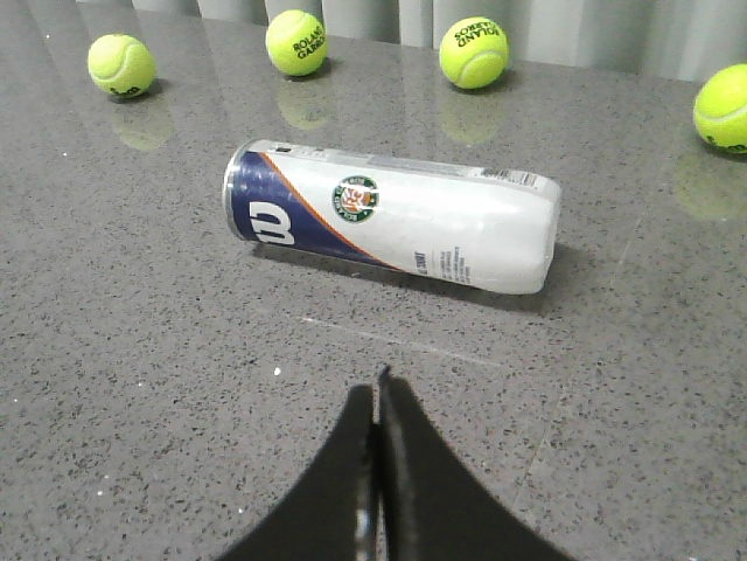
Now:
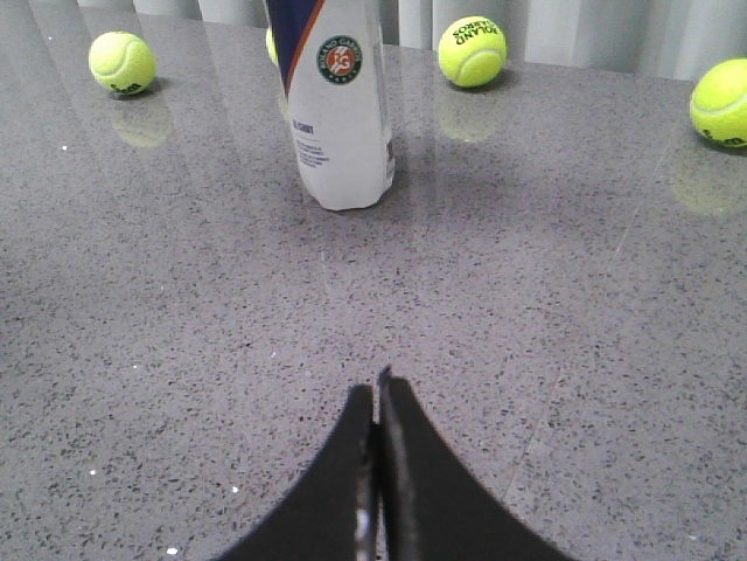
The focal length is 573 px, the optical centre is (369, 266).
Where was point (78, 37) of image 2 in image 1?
[77, 36]
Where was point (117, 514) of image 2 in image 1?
[125, 536]
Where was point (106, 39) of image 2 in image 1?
[105, 42]
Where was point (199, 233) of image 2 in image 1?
[201, 244]
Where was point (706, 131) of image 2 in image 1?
[710, 137]
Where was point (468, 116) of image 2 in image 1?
[470, 120]
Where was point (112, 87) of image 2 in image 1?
[111, 90]
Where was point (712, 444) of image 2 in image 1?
[713, 464]
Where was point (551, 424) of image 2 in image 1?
[553, 444]
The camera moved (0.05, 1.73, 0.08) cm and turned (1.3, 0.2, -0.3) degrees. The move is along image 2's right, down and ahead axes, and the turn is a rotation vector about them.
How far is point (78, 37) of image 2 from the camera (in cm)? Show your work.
In image 1: (77, 36)
Lens distortion: small
With the camera's turn undone = (77, 36) rotated by (-1.3, -0.2, 0.3) degrees = (78, 49)
Parallax in y = 49 - 37 = 12 px
Pixels from centre = 49 - 266 = -217 px
Depth = (focal length × move down - pixels from centre × move ahead) / parallax = (573 × 1.73 - (-217) × 0.08) / 12 = (991.29 - (-17.36)) / 12 = 1008.65 / 12 = 84.1 cm
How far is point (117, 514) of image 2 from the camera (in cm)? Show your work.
In image 1: (125, 536)
Lens distortion: small
With the camera's turn undone = (125, 536) rotated by (-1.3, -0.2, 0.3) degrees = (118, 551)
Parallax in y = 551 - 514 = 37 px
Pixels from centre = 551 - 266 = 285 px
Depth = (focal length × move down - pixels from centre × move ahead) / parallax = (573 × 1.73 - 285 × 0.08) / 37 = (991.29 - 22.8) / 37 = 968.49 / 37 = 26.2 cm
